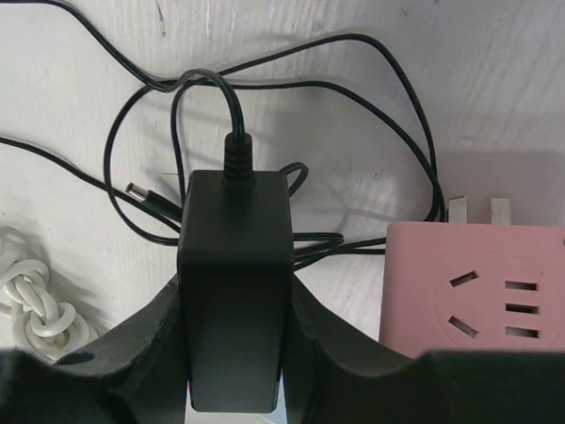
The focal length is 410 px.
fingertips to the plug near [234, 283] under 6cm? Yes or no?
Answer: Yes
